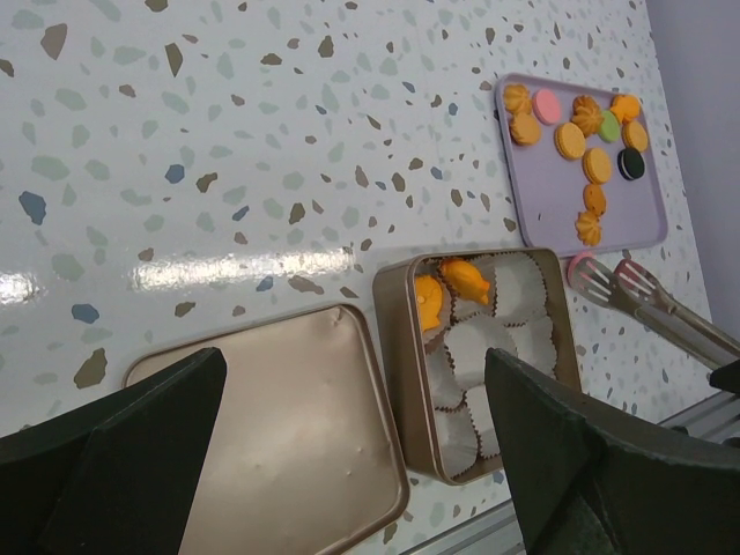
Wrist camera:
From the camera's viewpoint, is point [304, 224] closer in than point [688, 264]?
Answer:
Yes
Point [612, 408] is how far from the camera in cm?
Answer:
Approximately 9.2 cm
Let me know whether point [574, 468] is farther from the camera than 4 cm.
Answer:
Yes
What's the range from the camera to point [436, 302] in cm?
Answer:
Approximately 40.3 cm
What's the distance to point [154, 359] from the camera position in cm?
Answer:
Approximately 30.1 cm
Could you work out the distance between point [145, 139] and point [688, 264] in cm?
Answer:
Approximately 75.3 cm
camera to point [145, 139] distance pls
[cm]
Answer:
Approximately 31.9 cm
